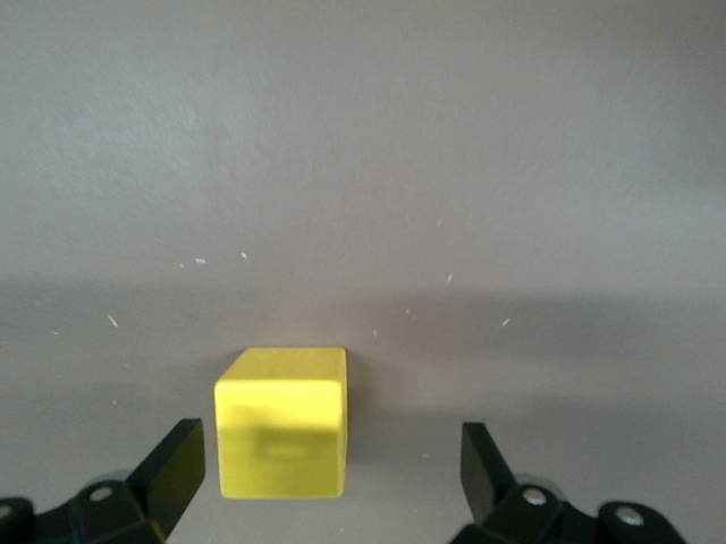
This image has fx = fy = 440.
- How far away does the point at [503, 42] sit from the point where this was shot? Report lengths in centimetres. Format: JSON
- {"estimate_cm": 20.0}
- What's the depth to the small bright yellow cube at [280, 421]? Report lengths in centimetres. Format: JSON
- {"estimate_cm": 17.5}
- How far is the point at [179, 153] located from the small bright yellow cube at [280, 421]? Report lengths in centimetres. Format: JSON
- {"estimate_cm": 13.1}
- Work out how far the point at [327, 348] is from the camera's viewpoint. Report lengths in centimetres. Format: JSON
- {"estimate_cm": 21.7}
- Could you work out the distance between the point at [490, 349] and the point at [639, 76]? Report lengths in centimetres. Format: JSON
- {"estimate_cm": 14.5}
